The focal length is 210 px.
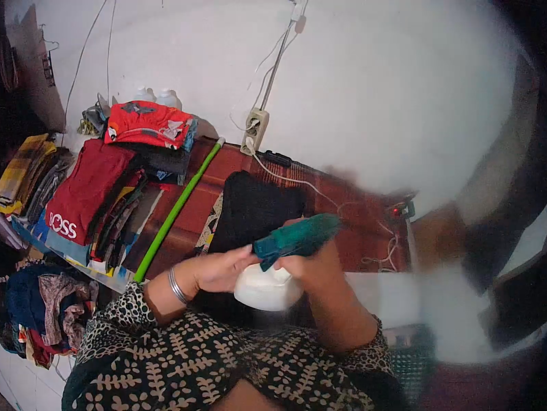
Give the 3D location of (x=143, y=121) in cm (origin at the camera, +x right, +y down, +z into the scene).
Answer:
(-35.8, -24.4, 47.8)

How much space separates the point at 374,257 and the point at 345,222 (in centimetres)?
17.5

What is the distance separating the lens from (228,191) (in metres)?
0.55

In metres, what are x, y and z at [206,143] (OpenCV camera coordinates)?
(-0.272, -0.260, 0.814)

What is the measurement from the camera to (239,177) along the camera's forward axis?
57.6cm

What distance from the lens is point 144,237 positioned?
1.711 ft

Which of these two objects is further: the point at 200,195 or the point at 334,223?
the point at 200,195

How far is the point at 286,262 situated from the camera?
0.670ft

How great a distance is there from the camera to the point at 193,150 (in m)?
0.80

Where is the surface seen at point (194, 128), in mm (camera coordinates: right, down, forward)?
(-245, -251, 607)

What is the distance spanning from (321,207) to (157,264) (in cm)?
59.3

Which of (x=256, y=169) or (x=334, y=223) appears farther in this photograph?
(x=256, y=169)

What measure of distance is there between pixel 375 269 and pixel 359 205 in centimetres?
27.3

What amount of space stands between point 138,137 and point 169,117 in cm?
13.7

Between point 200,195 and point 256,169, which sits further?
point 256,169

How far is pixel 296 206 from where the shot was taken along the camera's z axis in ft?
1.97

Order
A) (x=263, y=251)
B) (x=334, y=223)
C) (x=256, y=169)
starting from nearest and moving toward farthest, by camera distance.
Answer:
(x=263, y=251) → (x=334, y=223) → (x=256, y=169)

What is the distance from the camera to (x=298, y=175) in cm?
84.3

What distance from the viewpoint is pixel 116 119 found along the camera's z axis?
43.8cm

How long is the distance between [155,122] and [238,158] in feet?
1.22

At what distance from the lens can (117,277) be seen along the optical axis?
0.44 m

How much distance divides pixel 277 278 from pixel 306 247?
0.289ft

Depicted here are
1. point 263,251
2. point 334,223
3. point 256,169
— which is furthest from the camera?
point 256,169
